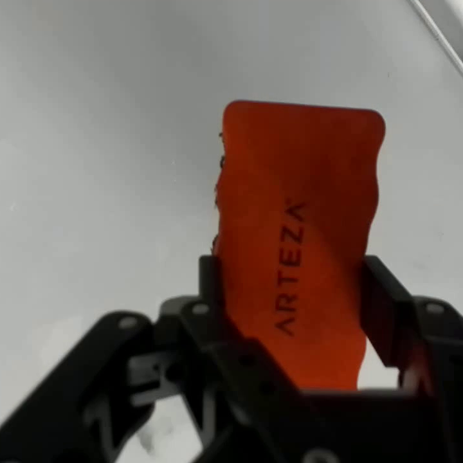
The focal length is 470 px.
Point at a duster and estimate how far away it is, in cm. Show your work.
Pixel: (296, 244)
Edge pixels: (217, 240), (365, 251)
Apparent size = sqrt((365 - 217)**2 + (251 - 240)**2) = 148 px
True size ~ 5.0 cm
Depth = focal length * true size / apparent size = 470 * 5.0 / 148 = 15.9 cm
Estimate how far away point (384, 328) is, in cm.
13.9
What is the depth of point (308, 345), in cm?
16.2
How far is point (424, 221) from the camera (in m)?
0.43
